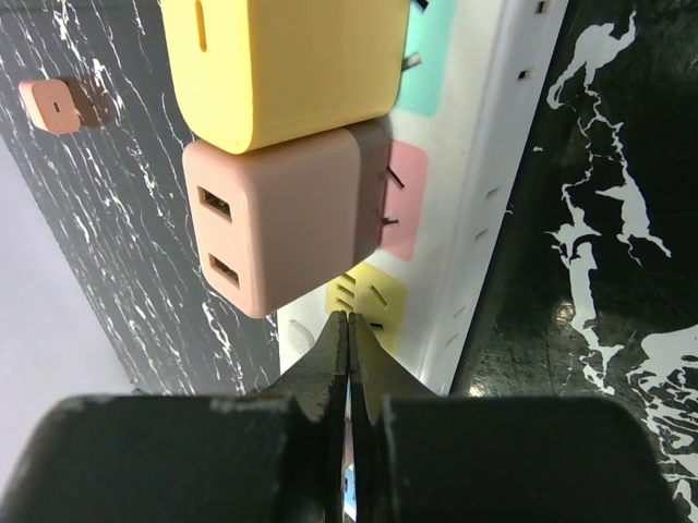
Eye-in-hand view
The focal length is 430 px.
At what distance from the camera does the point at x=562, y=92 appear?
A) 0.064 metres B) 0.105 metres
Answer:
B) 0.105 metres
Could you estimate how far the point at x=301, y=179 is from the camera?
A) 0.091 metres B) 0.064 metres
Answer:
A) 0.091 metres
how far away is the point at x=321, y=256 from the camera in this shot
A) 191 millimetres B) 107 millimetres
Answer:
B) 107 millimetres
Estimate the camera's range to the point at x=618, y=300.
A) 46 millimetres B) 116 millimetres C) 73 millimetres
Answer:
B) 116 millimetres
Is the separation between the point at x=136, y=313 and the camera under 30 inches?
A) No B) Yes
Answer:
B) Yes
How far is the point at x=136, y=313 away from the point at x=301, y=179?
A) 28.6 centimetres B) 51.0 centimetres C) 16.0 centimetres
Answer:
B) 51.0 centimetres
